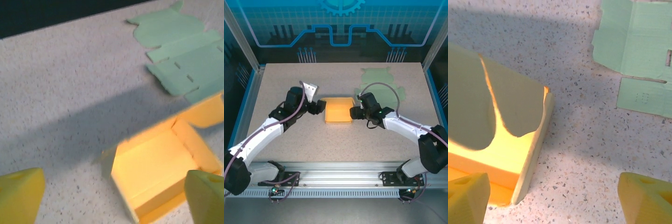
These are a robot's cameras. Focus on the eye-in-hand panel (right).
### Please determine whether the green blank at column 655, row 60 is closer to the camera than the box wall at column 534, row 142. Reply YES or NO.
NO

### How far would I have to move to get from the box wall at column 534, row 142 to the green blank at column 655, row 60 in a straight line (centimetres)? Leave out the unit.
15.7

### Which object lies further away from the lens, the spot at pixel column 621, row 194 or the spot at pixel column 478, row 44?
spot at pixel column 478, row 44

